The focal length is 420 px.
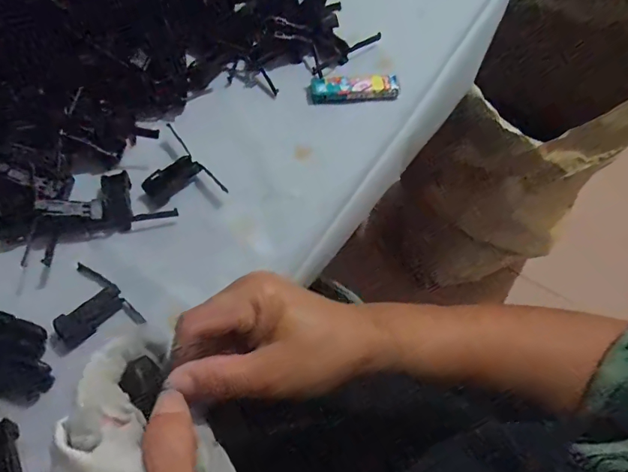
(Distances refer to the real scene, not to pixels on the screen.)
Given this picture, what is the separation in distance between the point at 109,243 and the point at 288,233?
0.138m

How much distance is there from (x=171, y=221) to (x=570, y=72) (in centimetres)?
67.1

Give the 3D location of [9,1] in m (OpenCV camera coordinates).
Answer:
(-0.227, -0.175, 0.307)

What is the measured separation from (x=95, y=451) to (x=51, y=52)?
1.004 ft

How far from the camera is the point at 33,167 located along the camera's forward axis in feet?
1.060

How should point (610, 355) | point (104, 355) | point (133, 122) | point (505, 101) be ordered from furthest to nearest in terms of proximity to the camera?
point (505, 101)
point (133, 122)
point (610, 355)
point (104, 355)

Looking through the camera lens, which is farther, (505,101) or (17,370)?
(505,101)

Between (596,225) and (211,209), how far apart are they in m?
0.739

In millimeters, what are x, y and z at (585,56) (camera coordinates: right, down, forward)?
(400, -265, 645)

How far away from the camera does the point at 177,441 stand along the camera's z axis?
192 mm

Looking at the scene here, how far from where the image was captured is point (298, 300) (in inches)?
9.25

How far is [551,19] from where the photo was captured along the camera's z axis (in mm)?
666

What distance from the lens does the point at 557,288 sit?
35.74 inches

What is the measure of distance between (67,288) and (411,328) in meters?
0.243

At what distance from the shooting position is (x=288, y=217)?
1.109 ft

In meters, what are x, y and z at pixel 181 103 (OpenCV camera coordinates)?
(-0.121, -0.121, 0.384)

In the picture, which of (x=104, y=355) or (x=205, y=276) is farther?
(x=205, y=276)

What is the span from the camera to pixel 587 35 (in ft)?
2.044

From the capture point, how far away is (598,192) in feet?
2.409

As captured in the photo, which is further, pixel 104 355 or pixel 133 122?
pixel 133 122

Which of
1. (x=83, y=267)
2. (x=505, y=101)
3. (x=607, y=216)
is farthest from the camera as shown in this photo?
(x=505, y=101)

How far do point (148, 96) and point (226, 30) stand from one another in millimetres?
99

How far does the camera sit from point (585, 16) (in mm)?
605
